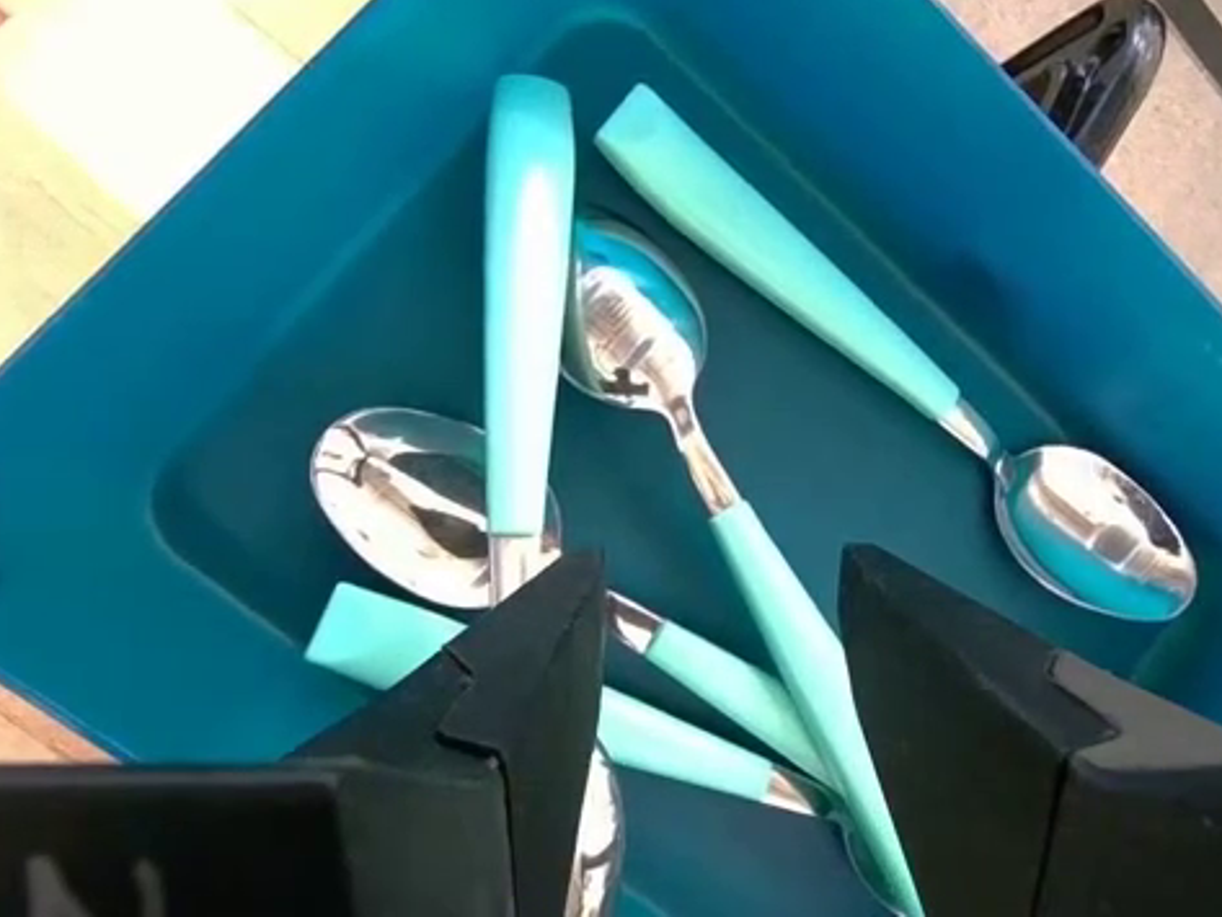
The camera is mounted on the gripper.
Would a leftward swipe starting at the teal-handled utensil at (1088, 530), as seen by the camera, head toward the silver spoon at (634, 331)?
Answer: Yes.
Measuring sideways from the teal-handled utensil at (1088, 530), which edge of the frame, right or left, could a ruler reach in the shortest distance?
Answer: Right.
